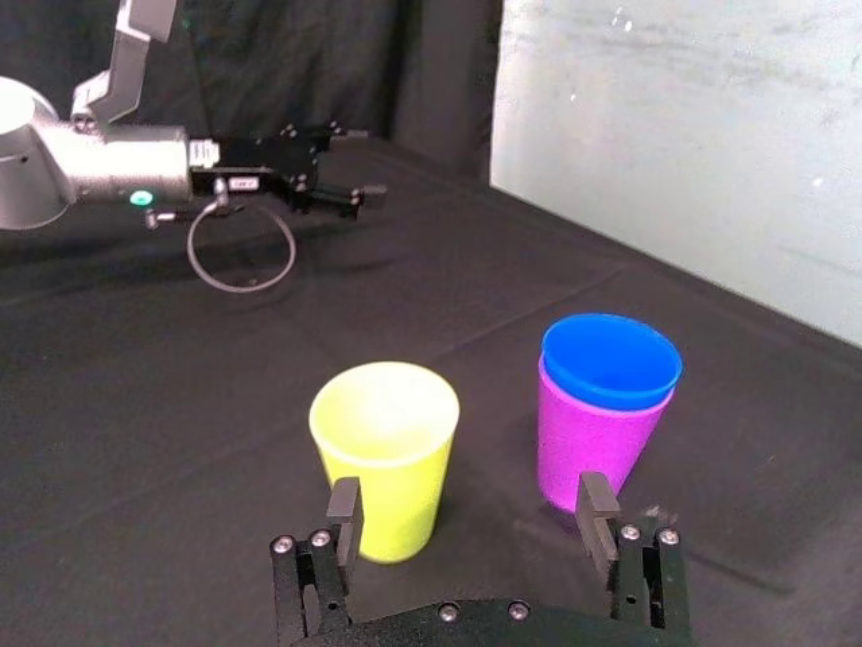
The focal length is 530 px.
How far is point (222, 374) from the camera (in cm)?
37.2
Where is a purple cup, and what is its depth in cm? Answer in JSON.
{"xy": [585, 437], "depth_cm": 24.5}
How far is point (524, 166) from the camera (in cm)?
101.5
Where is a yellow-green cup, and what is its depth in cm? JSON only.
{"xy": [384, 417], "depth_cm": 26.3}
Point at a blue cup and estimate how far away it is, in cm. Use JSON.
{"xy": [609, 360], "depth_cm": 28.4}
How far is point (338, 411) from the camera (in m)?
0.244
